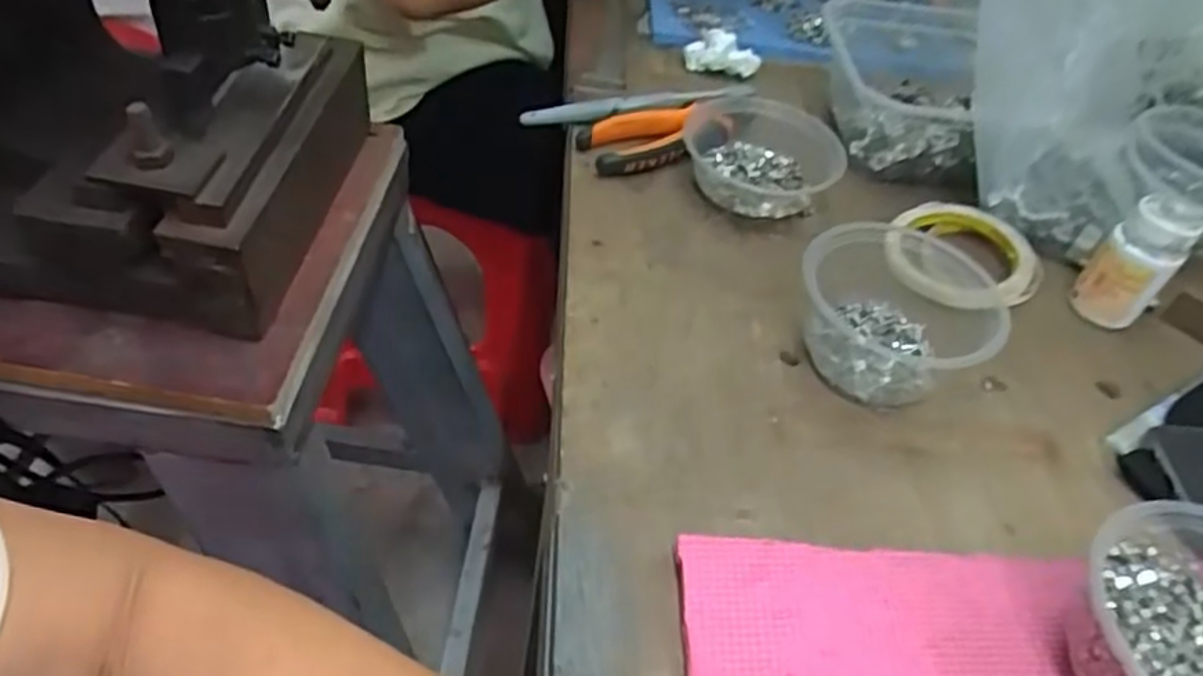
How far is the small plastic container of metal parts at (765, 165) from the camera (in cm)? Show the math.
Edges: (690, 157), (847, 157)
Physical span ≈ 11.7 cm
Span in pixels = 847 - 690 = 157 px
Focal length ≈ 830 px
Depth = focal length × physical span / span in pixels = 830 × 11.7 / 157 = 61.9 cm
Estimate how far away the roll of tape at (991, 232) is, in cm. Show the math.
Edges: (914, 206), (1036, 292)
Physical span ≈ 10.3 cm
Span in pixels = √((1036 - 914)² + (292 - 206)²) = 149 px
Depth = focal length × physical span / span in pixels = 830 × 10.3 / 149 = 57.4 cm
